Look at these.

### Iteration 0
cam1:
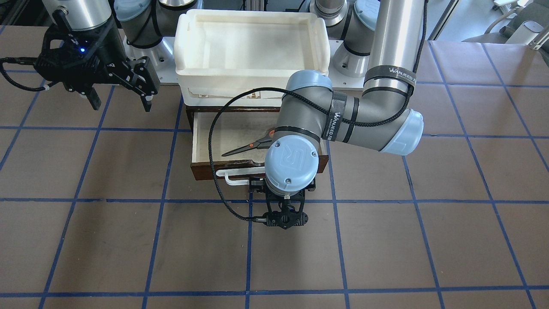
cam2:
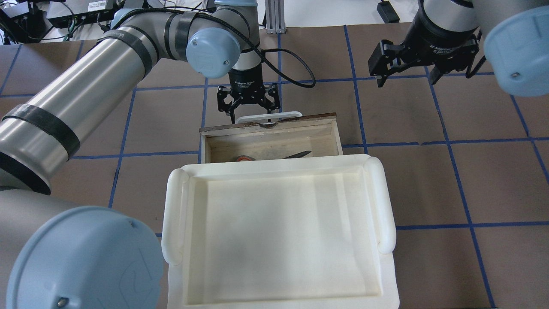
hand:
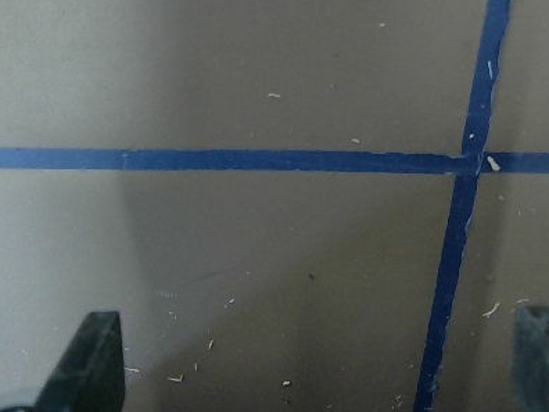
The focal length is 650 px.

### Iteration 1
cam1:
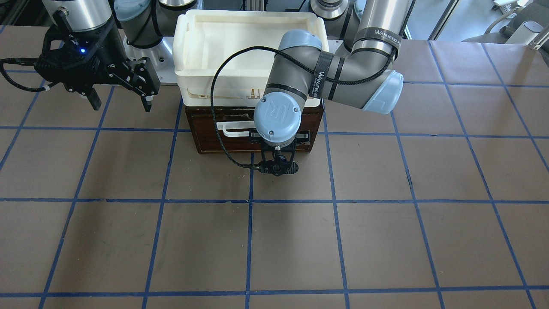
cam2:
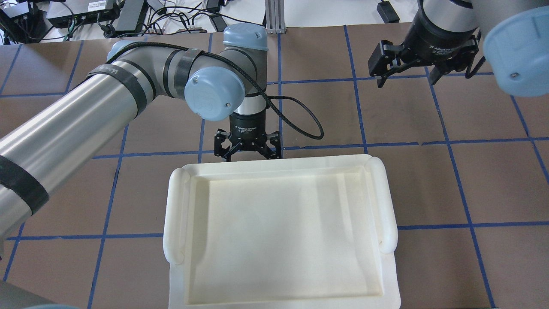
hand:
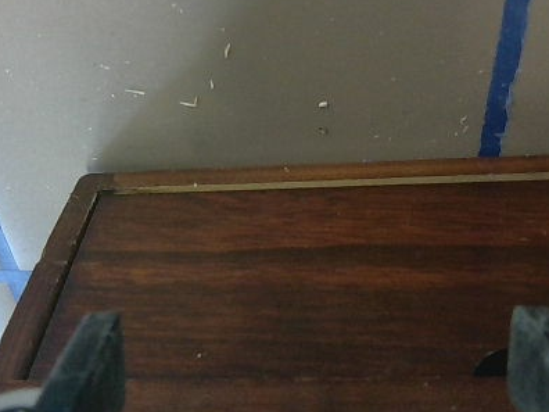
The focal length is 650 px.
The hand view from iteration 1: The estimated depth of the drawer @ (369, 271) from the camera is 9 inches.
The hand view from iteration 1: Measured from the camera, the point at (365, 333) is 9 inches away.
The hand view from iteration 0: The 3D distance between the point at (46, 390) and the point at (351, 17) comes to 7 inches.
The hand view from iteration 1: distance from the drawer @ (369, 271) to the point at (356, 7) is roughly 4 inches
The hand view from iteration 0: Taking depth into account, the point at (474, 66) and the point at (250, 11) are 3 inches apart.
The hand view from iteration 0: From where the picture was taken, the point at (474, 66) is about 10 inches away.
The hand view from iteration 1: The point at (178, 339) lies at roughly 9 inches from the camera.
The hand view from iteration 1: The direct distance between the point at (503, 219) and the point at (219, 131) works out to 5 inches.
